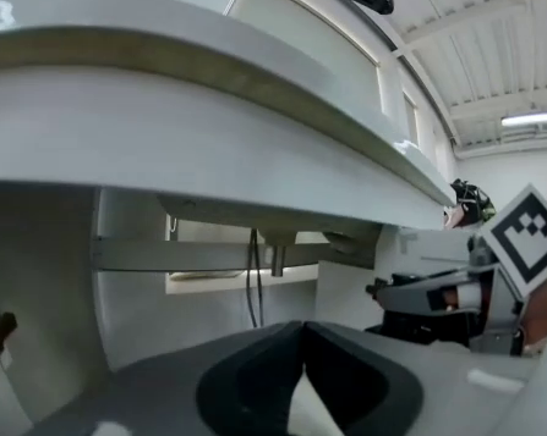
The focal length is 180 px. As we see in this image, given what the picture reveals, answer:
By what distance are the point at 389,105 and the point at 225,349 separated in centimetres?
214.1

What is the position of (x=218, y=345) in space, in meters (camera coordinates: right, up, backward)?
(-0.027, -0.058, -0.073)

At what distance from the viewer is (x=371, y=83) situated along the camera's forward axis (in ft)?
4.494

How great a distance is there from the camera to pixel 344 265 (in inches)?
16.81

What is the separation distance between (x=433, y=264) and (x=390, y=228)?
0.339ft

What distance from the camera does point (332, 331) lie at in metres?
0.084

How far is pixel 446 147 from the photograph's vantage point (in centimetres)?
228.8

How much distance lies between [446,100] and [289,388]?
3698mm

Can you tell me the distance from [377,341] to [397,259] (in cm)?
28.4

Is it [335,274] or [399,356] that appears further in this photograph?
[335,274]

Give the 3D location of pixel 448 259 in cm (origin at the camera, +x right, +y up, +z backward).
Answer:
(27.1, -6.2, -20.9)

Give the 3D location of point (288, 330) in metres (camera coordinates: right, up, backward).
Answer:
(0.007, -0.063, -0.092)

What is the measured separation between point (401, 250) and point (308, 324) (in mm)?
280

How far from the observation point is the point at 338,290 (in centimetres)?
43.1

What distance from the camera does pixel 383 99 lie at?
1.484 meters

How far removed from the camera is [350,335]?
78mm

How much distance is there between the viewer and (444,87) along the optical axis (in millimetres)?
1752

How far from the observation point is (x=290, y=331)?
9.1cm

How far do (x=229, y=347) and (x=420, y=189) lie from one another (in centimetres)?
43.4
